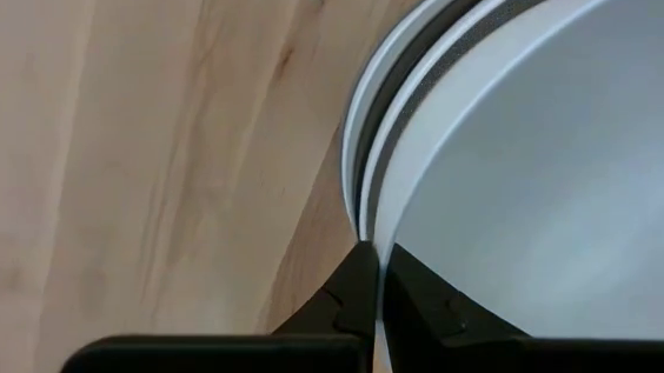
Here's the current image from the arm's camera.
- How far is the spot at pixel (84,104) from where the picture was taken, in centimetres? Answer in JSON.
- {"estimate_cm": 19.8}
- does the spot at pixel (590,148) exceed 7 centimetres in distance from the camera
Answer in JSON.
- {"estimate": true}
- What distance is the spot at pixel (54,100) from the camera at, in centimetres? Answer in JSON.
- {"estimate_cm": 19.7}
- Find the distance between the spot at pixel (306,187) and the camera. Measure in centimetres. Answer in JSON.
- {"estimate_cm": 22.8}
